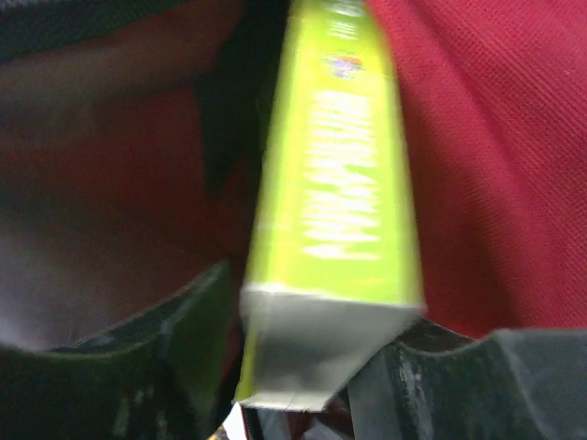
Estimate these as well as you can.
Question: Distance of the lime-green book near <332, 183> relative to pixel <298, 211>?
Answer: Around 0.012m, point to point.

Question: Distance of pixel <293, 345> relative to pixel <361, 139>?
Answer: Around 0.055m, point to point.

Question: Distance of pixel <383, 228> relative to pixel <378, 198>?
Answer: Around 0.008m, point to point.

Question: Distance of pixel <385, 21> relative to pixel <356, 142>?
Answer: Around 0.056m, point to point.

